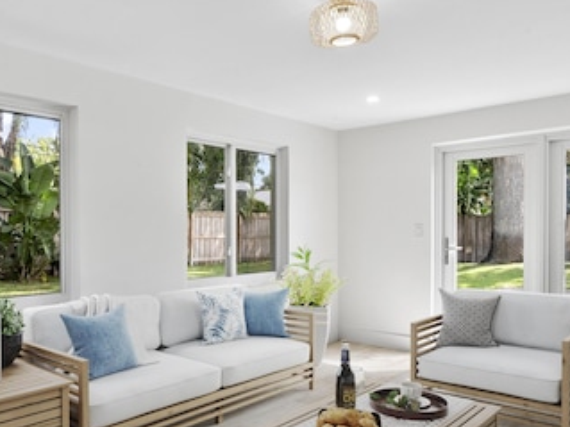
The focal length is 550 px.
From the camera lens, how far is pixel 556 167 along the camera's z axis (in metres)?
5.38

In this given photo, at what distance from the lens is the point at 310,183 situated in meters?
6.06

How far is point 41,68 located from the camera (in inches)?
139

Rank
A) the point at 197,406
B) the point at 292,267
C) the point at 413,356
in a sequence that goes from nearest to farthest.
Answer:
the point at 197,406
the point at 413,356
the point at 292,267

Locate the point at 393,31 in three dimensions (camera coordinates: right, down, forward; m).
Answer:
(0.63, -1.08, 3.39)

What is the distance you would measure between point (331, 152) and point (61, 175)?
3.40 metres

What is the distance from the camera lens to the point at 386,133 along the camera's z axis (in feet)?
20.2

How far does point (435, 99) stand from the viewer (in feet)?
16.8

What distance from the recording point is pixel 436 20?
3.26 meters

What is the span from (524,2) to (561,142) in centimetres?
266

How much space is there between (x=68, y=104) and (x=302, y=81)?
5.93 feet

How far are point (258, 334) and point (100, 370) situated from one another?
1.54 metres

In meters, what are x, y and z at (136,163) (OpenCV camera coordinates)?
(-1.15, -0.38, 4.15)

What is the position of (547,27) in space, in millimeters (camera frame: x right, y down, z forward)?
(1506, -1078, 3439)

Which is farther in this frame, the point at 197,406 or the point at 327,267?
the point at 327,267

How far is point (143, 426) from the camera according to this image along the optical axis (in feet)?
10.0

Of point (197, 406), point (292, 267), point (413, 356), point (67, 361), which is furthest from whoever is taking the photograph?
point (292, 267)

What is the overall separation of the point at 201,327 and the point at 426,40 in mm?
2566

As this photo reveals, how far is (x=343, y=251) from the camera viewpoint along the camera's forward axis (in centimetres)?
644

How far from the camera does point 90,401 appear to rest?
9.13ft

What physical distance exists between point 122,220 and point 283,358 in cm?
158

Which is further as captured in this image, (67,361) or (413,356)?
(413,356)
